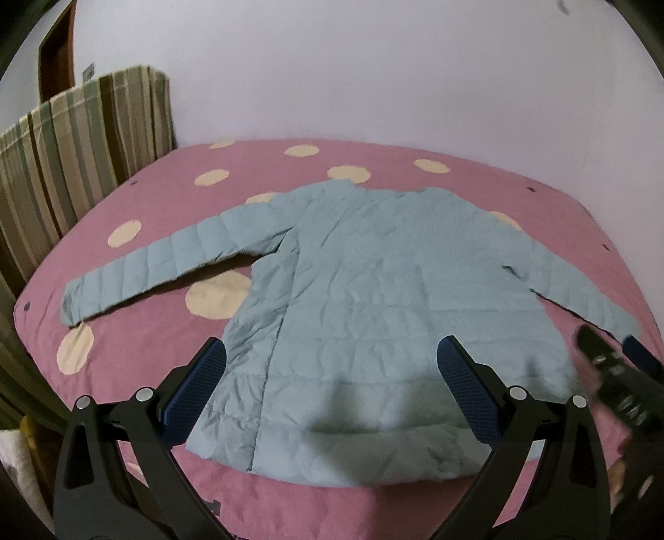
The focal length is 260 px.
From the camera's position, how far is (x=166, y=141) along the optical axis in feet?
2.76

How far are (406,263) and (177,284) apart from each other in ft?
1.10

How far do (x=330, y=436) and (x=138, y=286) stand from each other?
334 mm

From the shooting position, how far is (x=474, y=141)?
2.282ft

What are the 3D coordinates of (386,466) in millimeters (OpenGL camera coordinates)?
(42, -158, -160)

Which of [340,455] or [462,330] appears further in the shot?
[462,330]

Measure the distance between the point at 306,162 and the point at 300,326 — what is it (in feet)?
1.75

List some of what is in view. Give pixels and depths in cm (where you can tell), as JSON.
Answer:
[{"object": "dark wooden door", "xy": [56, 54]}, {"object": "pale wall", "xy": [374, 75], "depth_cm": 63.0}, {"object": "light blue quilted jacket", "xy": [374, 299], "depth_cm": 29.8}]

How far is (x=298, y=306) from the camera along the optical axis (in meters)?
0.29

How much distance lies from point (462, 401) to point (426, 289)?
0.25m

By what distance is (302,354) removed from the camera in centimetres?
24.5

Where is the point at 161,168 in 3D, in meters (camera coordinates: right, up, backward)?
(-0.633, 0.373, -0.720)

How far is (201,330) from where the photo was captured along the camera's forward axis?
274 mm

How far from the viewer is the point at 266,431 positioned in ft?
0.60

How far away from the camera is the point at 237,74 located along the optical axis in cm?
67.0

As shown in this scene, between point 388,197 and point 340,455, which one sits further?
point 388,197

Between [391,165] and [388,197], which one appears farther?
[391,165]

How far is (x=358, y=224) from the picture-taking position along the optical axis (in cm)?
41.9
